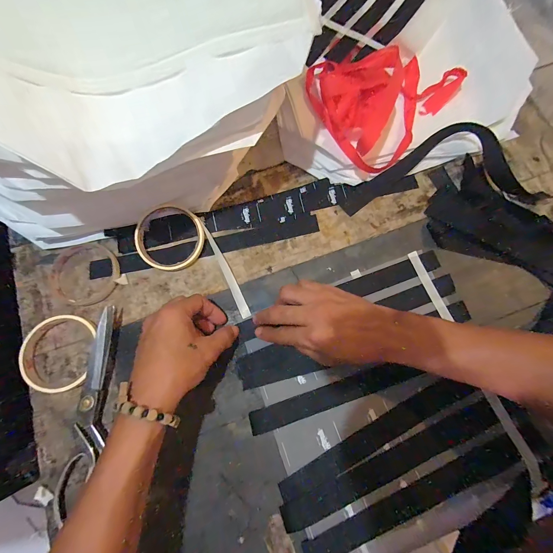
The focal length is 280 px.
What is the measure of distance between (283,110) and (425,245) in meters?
0.270

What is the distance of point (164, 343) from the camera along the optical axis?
25.5 cm

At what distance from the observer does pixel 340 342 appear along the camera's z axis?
0.911ft

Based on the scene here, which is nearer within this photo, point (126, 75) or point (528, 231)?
point (126, 75)

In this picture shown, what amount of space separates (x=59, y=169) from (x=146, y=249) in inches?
5.86

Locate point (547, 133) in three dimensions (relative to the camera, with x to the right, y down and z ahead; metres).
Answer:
(0.375, -0.199, 0.382)

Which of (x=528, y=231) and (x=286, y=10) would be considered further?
(x=528, y=231)

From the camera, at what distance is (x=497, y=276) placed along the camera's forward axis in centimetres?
35.6

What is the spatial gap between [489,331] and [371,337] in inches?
4.66

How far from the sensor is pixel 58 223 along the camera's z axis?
349 mm

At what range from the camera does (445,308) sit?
346mm

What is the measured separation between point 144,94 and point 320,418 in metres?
0.387

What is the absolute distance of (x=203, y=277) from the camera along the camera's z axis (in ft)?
1.206

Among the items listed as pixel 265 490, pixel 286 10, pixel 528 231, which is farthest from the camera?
pixel 528 231

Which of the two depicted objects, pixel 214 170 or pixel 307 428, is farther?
pixel 214 170

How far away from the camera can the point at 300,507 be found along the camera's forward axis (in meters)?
0.291

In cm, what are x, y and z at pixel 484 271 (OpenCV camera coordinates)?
(27.2, -0.7, 36.1)

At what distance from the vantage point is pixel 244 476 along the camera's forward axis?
0.305 meters

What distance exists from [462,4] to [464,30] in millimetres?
45

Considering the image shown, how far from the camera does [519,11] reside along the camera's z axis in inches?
34.00

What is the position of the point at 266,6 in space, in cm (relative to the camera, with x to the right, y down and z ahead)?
(-0.9, -24.6, 25.1)

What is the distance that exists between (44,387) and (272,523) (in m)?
0.298

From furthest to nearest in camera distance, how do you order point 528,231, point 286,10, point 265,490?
point 528,231 → point 265,490 → point 286,10
